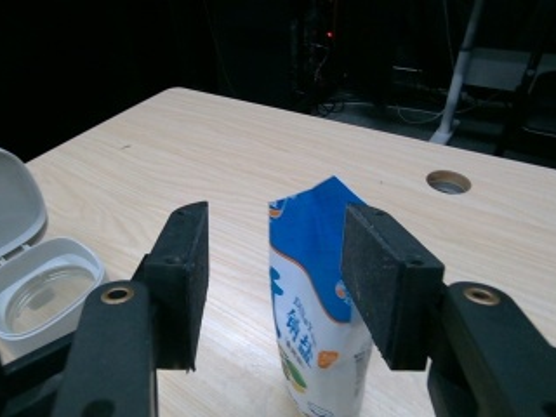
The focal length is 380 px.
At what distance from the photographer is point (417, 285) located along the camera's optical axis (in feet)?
0.243

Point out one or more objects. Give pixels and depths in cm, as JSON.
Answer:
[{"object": "open container", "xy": [39, 301], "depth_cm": 26.3}, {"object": "pouch", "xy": [311, 320], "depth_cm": 17.8}]

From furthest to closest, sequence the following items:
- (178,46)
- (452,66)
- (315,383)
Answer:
(452,66) → (178,46) → (315,383)

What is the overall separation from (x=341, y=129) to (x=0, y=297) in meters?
0.482

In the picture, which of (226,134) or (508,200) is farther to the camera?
(226,134)

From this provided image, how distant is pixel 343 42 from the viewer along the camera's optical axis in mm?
1969

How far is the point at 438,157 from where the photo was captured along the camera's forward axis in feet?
1.702

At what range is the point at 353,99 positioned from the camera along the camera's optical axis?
2045 millimetres

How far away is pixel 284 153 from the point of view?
0.536m

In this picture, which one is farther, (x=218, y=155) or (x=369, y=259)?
(x=218, y=155)

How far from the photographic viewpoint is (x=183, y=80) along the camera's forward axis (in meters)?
1.611

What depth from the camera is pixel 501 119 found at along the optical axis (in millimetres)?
1752

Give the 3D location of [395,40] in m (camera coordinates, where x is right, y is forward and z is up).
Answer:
(0.502, 1.675, 0.726)

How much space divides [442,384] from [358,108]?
2.034 m

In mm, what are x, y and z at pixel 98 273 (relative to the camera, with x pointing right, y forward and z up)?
(-124, 250, -45)

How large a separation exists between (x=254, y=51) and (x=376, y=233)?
1.637 m

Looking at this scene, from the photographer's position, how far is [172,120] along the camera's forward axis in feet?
2.078

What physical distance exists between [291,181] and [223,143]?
14.2 cm
